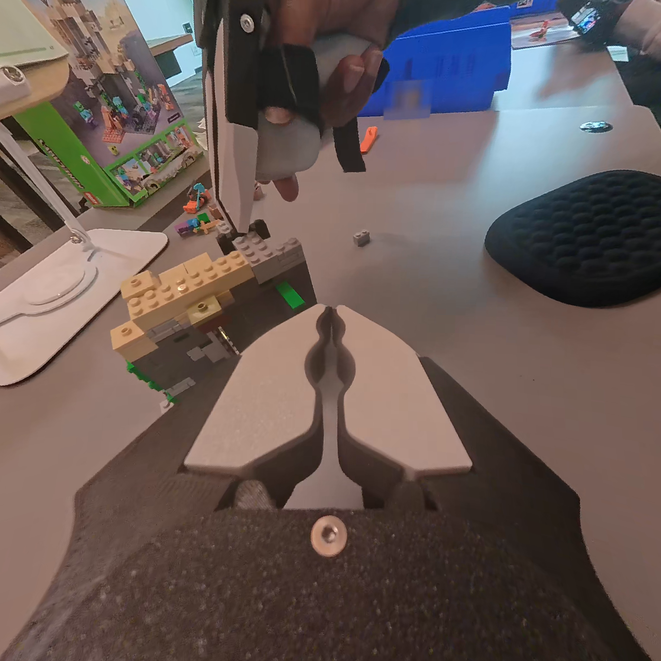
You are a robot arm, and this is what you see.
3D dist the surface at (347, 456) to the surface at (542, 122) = 56cm
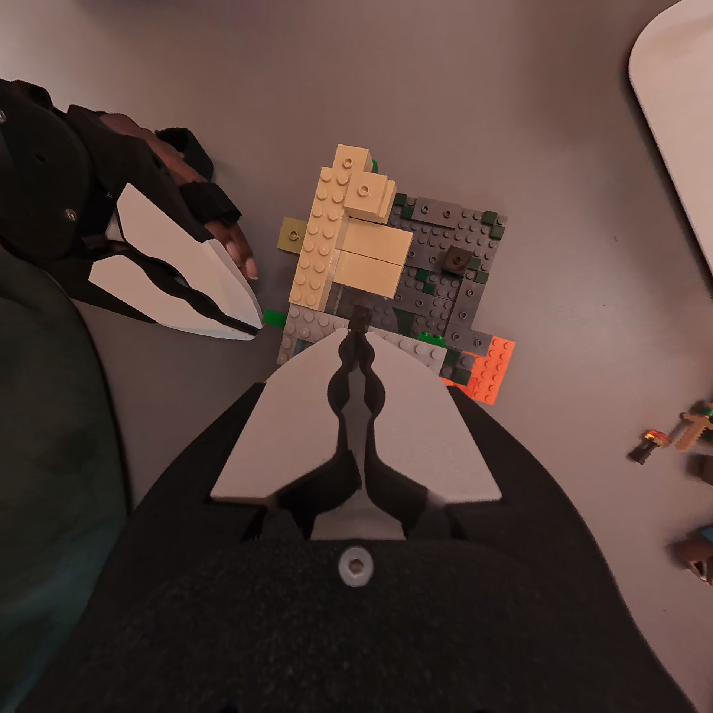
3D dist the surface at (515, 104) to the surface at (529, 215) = 7cm
